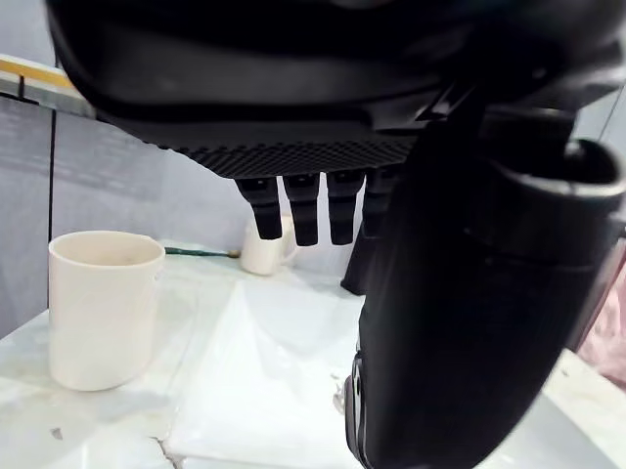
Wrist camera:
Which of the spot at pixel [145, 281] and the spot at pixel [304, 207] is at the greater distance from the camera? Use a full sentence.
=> Given the spot at pixel [145, 281] and the spot at pixel [304, 207], the farther one from the lens is the spot at pixel [145, 281].
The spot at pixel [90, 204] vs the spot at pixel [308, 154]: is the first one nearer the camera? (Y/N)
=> N
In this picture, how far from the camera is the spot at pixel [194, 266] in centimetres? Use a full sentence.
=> From the viewpoint of this photo, the spot at pixel [194, 266] is 50 centimeters away.
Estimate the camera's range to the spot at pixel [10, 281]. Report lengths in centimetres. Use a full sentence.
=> In this image, the depth of the spot at pixel [10, 281] is roughly 56 centimeters.
